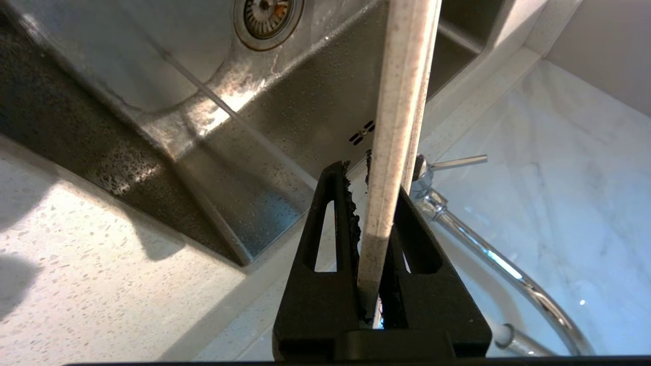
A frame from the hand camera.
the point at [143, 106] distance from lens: 15.3 inches.
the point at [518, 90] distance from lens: 24.1 inches.
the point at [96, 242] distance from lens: 7.5 inches.
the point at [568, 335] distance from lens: 14.0 inches.
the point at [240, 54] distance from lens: 17.4 inches.
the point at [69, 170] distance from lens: 6.6 inches.
